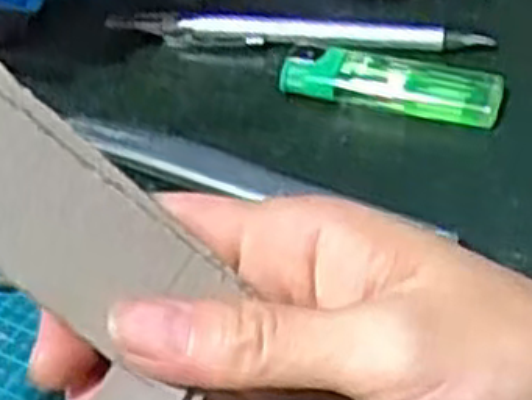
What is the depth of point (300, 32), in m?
0.406
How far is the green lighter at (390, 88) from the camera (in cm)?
39.1
